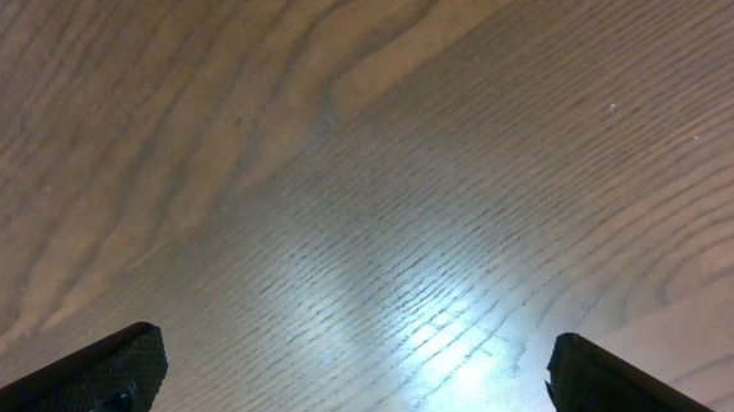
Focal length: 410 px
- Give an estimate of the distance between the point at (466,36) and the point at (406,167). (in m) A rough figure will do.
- 0.06 m
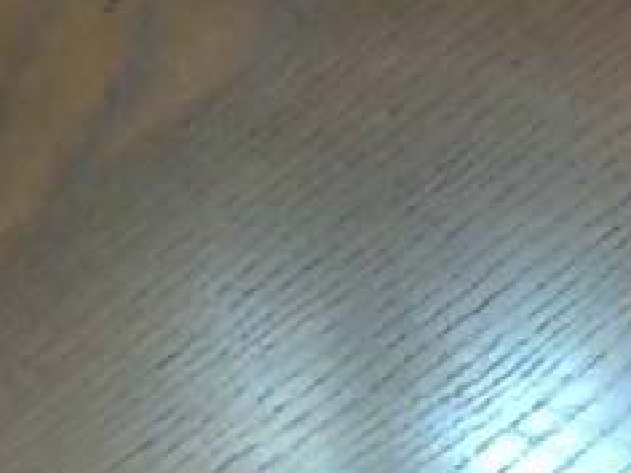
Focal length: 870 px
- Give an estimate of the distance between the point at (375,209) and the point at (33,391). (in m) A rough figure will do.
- 0.11 m
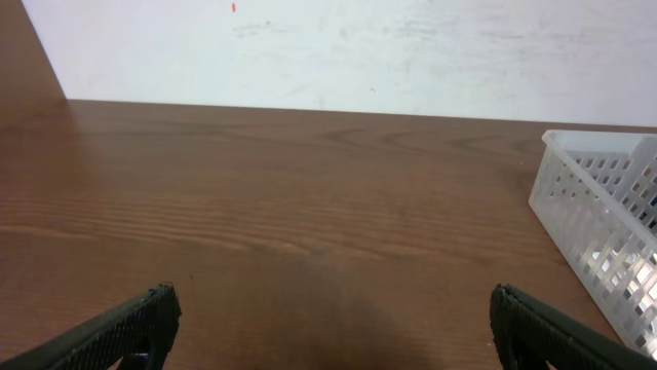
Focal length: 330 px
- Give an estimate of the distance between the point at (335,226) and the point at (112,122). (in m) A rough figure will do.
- 0.44 m
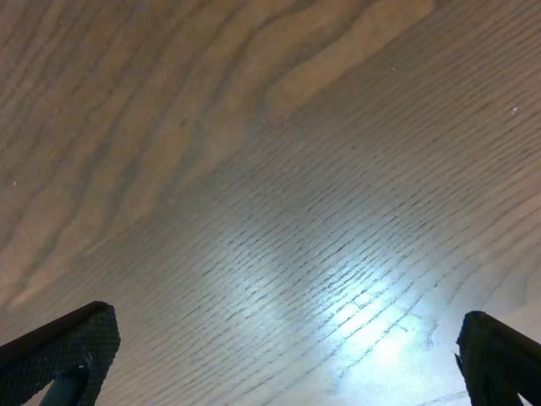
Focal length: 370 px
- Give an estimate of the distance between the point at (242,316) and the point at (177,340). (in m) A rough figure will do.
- 0.05 m
